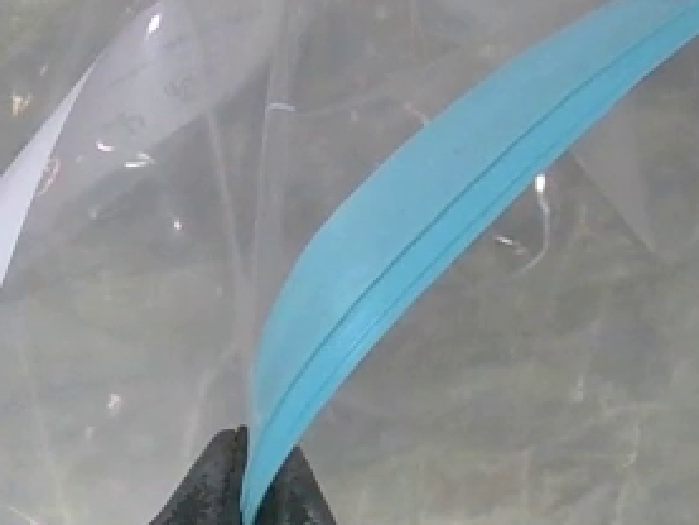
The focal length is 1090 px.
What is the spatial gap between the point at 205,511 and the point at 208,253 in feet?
0.75

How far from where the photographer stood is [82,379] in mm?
340

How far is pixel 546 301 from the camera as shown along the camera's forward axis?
0.33 m

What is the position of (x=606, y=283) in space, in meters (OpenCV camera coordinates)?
(0.076, 0.007, 0.327)

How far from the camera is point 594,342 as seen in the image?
1.077 feet

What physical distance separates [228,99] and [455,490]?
138mm

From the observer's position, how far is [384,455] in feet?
1.10

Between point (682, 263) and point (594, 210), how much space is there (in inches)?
1.19

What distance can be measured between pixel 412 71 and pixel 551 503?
0.449 ft

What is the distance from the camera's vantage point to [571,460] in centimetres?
33.1

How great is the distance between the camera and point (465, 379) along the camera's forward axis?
13.06 inches

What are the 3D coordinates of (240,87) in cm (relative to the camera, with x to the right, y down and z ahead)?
(-3.3, -5.2, 32.9)

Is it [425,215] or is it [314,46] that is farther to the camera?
[314,46]

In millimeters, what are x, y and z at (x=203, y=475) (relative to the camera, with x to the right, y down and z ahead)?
(-17, 24, 122)

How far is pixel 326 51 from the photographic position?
12.85 inches

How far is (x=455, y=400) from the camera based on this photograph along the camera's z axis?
0.33m

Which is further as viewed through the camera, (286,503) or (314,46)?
(314,46)

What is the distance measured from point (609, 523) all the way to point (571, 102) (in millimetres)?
236

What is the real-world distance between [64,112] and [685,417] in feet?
0.69

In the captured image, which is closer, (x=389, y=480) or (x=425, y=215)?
(x=425, y=215)

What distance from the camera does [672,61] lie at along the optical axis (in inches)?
12.66
